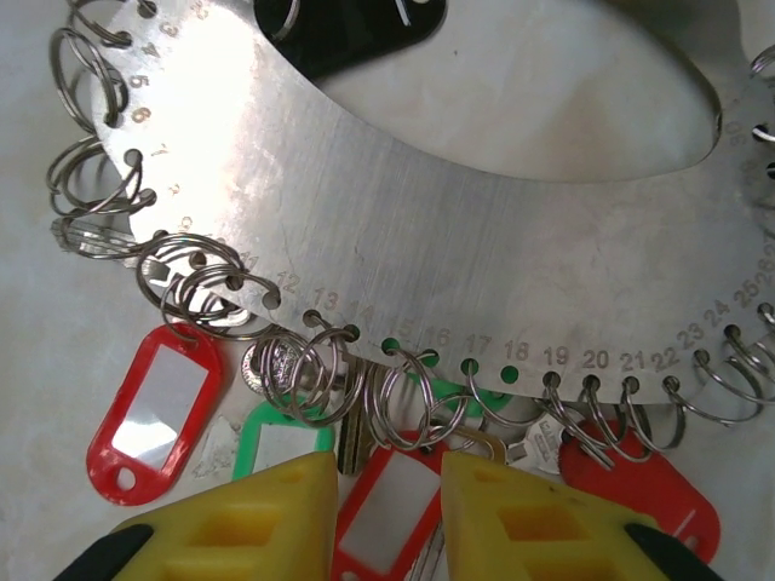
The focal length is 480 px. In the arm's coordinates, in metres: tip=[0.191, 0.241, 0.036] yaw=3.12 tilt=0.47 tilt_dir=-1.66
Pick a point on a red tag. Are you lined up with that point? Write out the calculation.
Red tag: at (391, 516)
Spot straight below the gripper: (386, 437)
Gap right in the image: about 0.001 m
Gap up in the image: about -0.021 m
Image right, in the arm's axes = (cos(yaw), sin(yaw)) = (cos(3.12), sin(3.12)) = (-1.000, 0.022)
Image up, in the arm's axes = (-sin(yaw), cos(yaw)) = (-0.022, -1.000)
Move = gap right * image right + gap up * image up = 0.001 * (-1.000, 0.022) + (-0.021) * (-0.022, -1.000) = (-0.001, 0.021) m
Target = tip + move = (0.191, 0.241) + (-0.001, 0.021) = (0.190, 0.262) m
Distance to move = sqrt((-0.001)^2 + 0.021^2) = 0.021 m
Lined up (within 0.02 m)? 0.021 >= 0.02, so no
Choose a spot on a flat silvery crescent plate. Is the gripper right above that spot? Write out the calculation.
Flat silvery crescent plate: at (484, 231)
Spot straight below the gripper: (386, 437)
Gap right in the image: about 0.025 m
Gap up in the image: about 0.052 m
Image right, in the arm's axes = (cos(yaw), sin(yaw)) = (cos(3.12), sin(3.12)) = (-1.000, 0.022)
Image up, in the arm's axes = (-sin(yaw), cos(yaw)) = (-0.022, -1.000)
Move = gap right * image right + gap up * image up = 0.025 * (-1.000, 0.022) + 0.052 * (-0.022, -1.000) = (-0.026, -0.051) m
Target = tip + move = (0.191, 0.241) + (-0.026, -0.051) = (0.165, 0.190) m
Distance to move = sqrt((-0.026)^2 + (-0.051)^2) = 0.057 m
Lined up (within 0.02 m)? 0.057 >= 0.02, so no
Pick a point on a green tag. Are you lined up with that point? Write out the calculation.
Green tag: at (281, 441)
Spot straight below the gripper: (386, 437)
Gap right in the image: about -0.026 m
Gap up in the image: about -0.001 m
Image right, in the arm's axes = (cos(yaw), sin(yaw)) = (cos(3.12), sin(3.12)) = (-1.000, 0.022)
Image up, in the arm's axes = (-sin(yaw), cos(yaw)) = (-0.022, -1.000)
Move = gap right * image right + gap up * image up = -0.026 * (-1.000, 0.022) + (-0.001) * (-0.022, -1.000) = (0.026, 0.000) m
Target = tip + move = (0.191, 0.241) + (0.026, 0.000) = (0.217, 0.241) m
Distance to move = sqrt(0.026^2 + 0.000^2) = 0.026 m
Lined up (within 0.02 m)? 0.026 >= 0.02, so no
